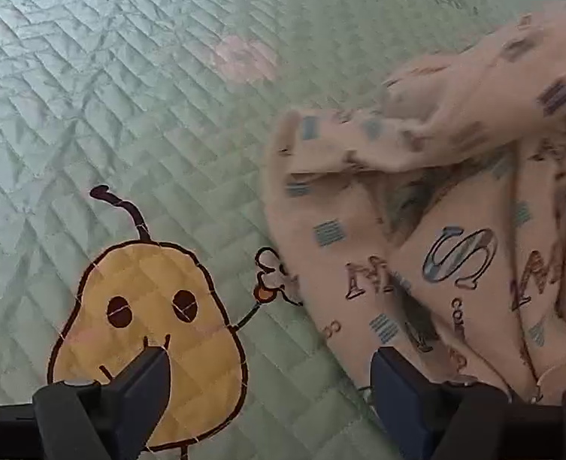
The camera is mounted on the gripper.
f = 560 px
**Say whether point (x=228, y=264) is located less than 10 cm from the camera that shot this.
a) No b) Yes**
a

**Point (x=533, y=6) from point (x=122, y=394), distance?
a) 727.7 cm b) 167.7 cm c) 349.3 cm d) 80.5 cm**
d

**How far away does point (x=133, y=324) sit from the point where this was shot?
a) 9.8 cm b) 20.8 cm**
b

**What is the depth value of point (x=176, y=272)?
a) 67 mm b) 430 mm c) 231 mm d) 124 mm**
c

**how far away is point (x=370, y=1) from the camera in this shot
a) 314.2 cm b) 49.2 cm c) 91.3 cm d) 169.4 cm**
b

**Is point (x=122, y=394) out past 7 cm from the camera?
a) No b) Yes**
b

